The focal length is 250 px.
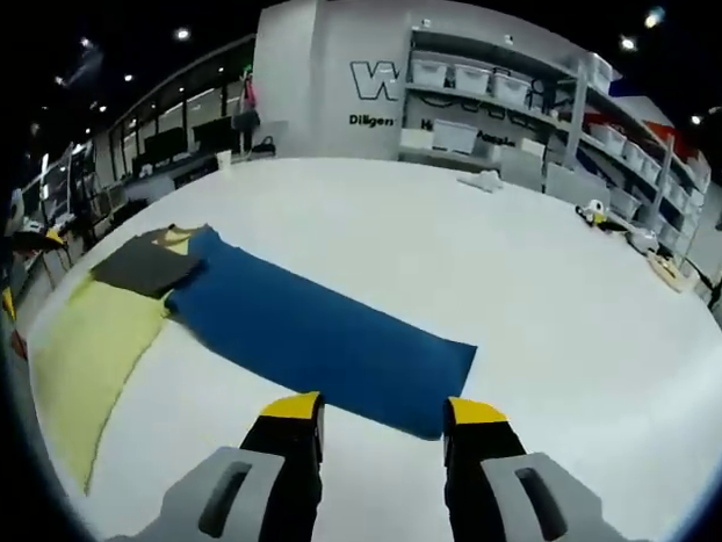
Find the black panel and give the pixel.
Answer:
[144,265]

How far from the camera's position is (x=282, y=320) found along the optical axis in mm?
211

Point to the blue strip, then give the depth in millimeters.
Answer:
(318, 338), 197 millimeters

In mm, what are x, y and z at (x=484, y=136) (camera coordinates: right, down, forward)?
(1216, -1393, 1987)

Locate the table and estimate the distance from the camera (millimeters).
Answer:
[550, 297], 242 millimeters

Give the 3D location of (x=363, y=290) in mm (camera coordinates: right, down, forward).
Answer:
(3, 20, 250)

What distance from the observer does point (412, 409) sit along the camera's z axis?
145mm

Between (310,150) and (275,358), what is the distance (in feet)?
8.597

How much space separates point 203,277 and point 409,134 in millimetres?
1909

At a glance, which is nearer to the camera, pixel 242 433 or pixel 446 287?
pixel 242 433

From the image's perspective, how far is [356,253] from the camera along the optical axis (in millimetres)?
310

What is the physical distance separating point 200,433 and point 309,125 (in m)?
2.632

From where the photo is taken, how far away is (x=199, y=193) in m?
0.615

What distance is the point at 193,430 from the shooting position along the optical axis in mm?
118

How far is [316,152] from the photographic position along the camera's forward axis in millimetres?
2484

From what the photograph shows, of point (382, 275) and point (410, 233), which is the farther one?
point (410, 233)

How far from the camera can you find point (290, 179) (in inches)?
25.34

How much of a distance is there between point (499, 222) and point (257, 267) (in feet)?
1.449

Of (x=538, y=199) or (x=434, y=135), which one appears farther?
(x=434, y=135)

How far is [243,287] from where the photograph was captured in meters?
0.247
